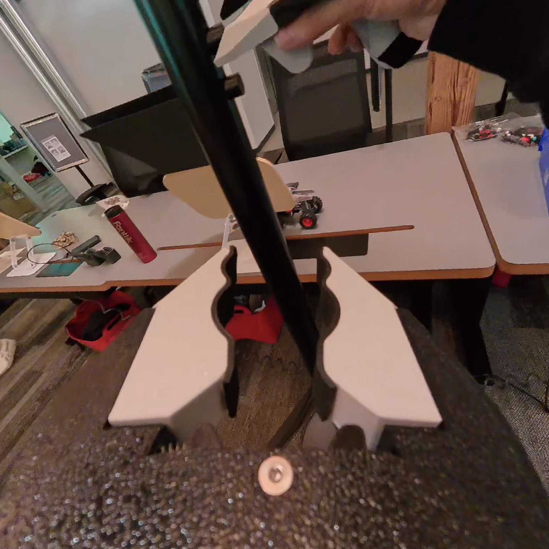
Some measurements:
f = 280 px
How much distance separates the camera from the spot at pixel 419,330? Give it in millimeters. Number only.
85
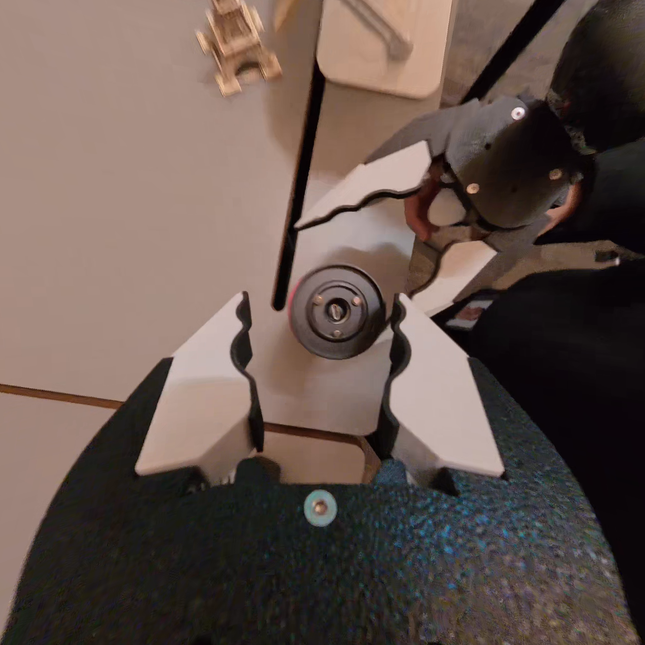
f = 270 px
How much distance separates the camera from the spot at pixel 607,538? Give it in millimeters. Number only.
183
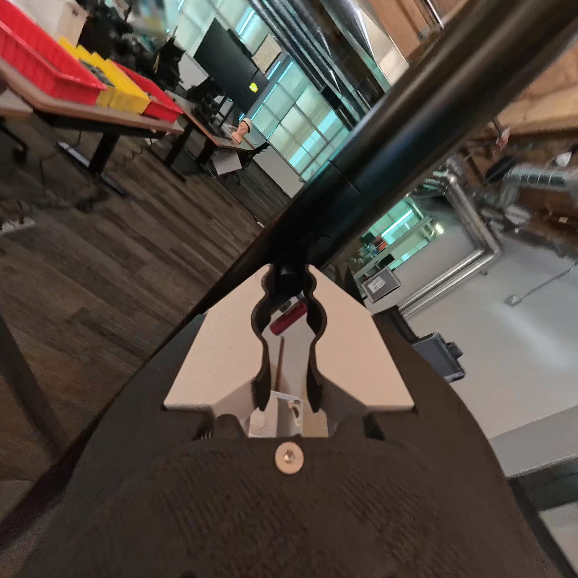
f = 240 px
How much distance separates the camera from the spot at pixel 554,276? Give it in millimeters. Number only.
3201
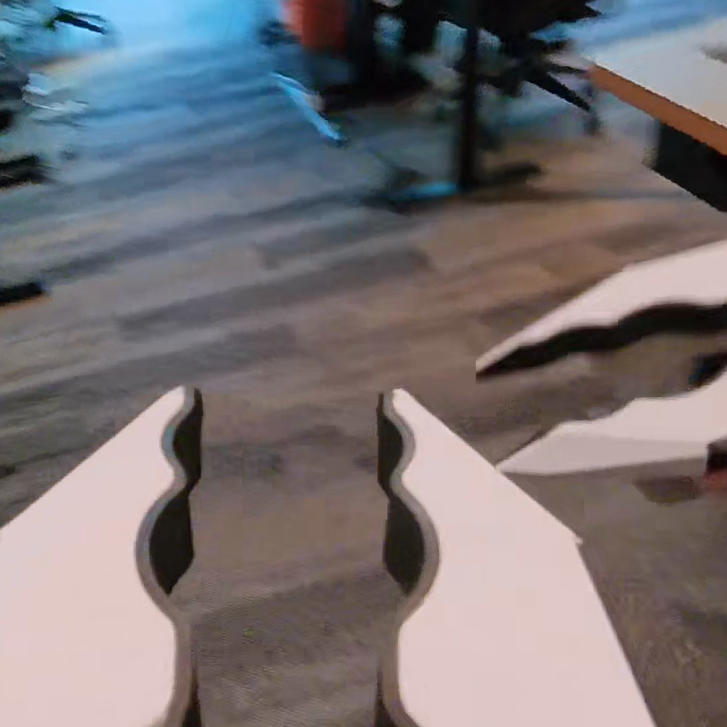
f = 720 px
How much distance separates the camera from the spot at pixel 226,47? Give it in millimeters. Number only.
4457
